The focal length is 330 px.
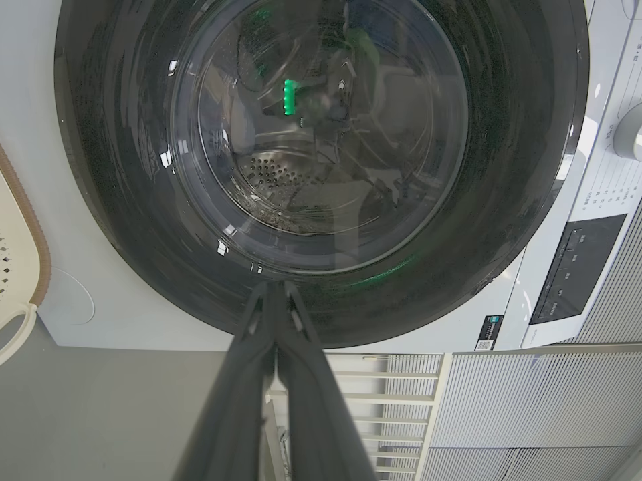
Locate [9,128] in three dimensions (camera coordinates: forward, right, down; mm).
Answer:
(301, -332, -120)

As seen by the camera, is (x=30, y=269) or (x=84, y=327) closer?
(x=30, y=269)

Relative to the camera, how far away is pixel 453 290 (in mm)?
357

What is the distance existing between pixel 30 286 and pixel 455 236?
1.515ft

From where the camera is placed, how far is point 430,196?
345 millimetres

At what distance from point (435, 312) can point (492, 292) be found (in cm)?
8.5

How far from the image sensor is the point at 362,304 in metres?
0.375

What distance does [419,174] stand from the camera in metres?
0.346

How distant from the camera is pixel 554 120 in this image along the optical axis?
276 mm

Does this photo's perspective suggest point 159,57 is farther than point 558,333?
No

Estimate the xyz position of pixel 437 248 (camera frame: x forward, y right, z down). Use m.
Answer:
(0.351, 0.118, 0.008)

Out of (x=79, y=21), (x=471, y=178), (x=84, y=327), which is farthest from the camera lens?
(x=84, y=327)

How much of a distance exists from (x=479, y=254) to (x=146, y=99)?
34.9 cm

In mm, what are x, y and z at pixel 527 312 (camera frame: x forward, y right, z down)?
(411, 242, 86)

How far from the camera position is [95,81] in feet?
0.828

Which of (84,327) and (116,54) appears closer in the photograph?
(116,54)

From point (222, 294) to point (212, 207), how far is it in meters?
0.102

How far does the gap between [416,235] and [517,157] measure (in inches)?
4.43

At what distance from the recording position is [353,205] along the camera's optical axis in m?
0.376

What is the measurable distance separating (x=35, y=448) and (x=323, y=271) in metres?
0.523

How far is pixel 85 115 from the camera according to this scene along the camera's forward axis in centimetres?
26.4

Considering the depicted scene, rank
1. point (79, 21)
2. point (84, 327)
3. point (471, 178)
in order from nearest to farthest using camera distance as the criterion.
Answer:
point (79, 21)
point (471, 178)
point (84, 327)

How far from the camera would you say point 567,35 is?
247 mm
